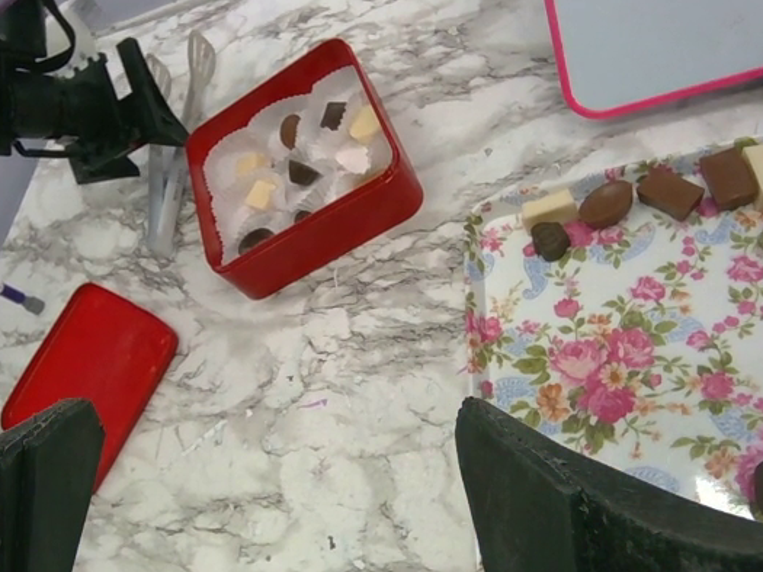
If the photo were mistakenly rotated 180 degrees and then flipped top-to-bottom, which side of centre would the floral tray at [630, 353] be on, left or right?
left

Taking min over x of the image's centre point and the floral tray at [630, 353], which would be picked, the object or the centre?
the centre

